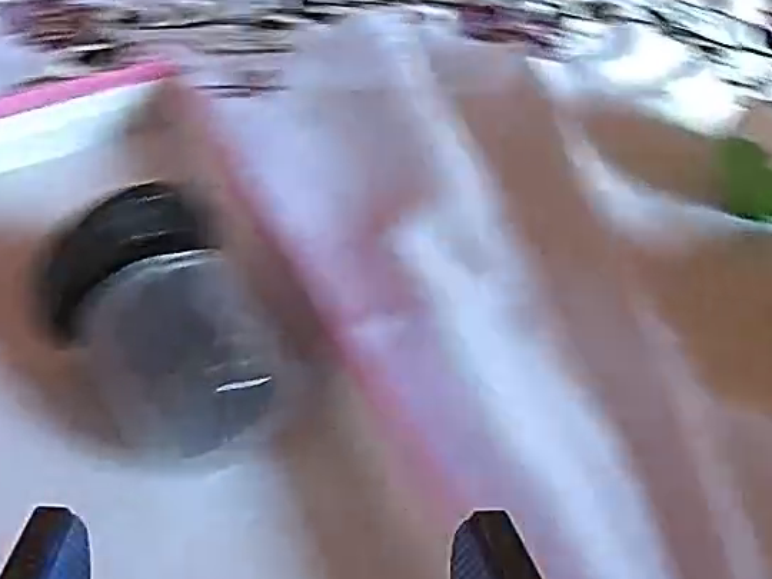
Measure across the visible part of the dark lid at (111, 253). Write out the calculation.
Real size ≈ 5.0 cm
Edge pixels: (39, 302), (192, 199)
Size in the image = √((192 - 39)² + (302 - 199)²) = 184 px
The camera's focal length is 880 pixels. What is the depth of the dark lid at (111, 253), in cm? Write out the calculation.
Distance = focal length · real size / size in the image = 880 · 5.0 / 184 = 23.9 cm
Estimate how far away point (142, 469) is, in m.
0.238
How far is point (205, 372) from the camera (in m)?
0.215
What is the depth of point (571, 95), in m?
0.385
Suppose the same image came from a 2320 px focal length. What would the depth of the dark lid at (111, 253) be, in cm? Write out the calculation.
Distance = focal length · real size / size in the image = 2320 · 5.0 / 184 = 63.0 cm
